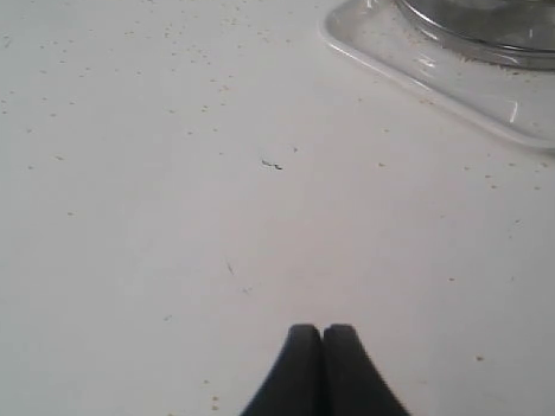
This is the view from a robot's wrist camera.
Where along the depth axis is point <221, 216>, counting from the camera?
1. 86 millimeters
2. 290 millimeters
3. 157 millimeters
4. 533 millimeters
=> 2
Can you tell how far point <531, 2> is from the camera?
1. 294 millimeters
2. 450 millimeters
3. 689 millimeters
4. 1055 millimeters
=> 1
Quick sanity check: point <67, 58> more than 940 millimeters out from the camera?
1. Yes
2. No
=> 2
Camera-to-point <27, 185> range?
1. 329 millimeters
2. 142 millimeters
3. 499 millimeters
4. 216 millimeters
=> 1
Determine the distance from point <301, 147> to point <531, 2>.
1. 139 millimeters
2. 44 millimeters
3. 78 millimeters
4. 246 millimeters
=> 1
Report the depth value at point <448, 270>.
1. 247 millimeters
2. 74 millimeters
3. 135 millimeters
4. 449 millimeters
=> 1
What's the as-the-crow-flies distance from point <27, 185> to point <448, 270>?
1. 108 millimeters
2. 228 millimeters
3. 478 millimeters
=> 2
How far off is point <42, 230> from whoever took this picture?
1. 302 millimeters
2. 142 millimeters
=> 1
